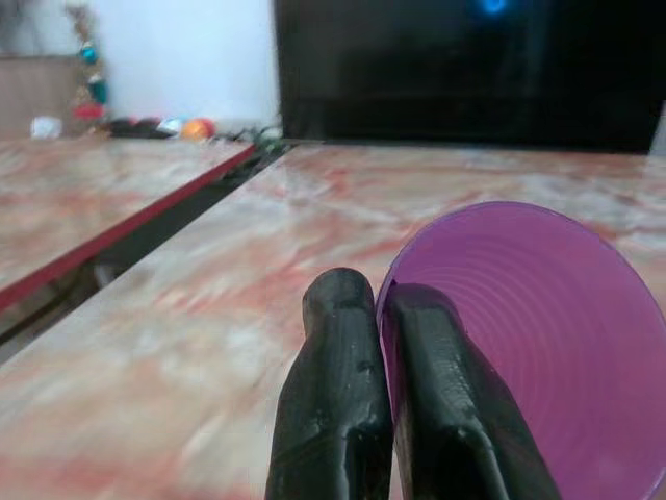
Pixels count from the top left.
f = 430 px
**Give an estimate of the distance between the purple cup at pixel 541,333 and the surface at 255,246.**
The actual distance between the purple cup at pixel 541,333 and the surface at 255,246 is close to 0.374m.

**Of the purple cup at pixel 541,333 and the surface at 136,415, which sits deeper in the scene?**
Between the purple cup at pixel 541,333 and the surface at 136,415, the greater distance from the camera belongs to the surface at 136,415.

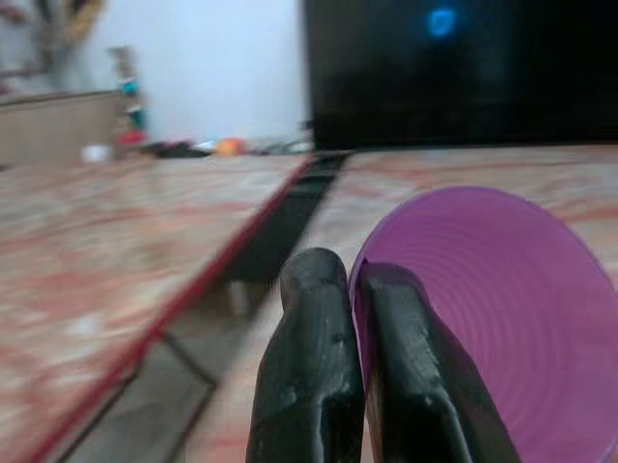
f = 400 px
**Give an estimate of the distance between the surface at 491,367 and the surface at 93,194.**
The actual distance between the surface at 491,367 and the surface at 93,194 is close to 0.882m.

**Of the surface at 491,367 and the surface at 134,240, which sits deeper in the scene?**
Between the surface at 491,367 and the surface at 134,240, the greater distance from the camera belongs to the surface at 134,240.

